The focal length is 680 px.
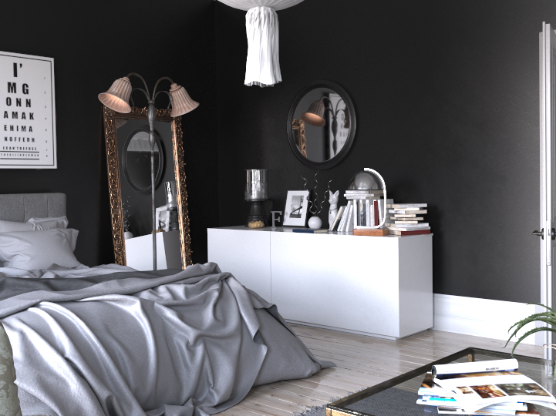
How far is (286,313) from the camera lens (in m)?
6.58

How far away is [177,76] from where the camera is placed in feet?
25.2

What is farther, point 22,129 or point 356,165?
point 356,165

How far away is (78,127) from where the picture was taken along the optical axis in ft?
22.2

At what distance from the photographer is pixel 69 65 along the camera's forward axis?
6688 mm

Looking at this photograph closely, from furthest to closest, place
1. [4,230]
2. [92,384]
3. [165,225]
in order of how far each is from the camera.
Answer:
1. [165,225]
2. [4,230]
3. [92,384]

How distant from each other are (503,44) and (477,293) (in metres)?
2.13

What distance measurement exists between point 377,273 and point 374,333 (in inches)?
20.7

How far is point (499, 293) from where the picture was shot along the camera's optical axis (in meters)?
5.80

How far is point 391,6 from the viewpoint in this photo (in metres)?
6.41

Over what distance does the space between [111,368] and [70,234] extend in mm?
2713

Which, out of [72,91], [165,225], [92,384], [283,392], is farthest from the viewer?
[165,225]

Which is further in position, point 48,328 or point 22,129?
point 22,129

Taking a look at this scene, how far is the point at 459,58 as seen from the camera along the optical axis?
5.95 metres

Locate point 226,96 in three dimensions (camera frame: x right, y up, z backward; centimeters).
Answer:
(-60, 130, -799)

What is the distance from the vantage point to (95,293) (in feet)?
13.7

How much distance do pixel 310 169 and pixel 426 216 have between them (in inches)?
57.4

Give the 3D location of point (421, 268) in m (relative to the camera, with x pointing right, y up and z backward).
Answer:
(1.25, -0.53, -5.97)

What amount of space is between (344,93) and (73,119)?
8.79 feet

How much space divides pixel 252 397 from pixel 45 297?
142 centimetres

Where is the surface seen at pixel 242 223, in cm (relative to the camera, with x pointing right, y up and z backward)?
(-41, -18, -789)

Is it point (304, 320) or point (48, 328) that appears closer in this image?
point (48, 328)

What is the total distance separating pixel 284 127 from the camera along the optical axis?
7.39 m
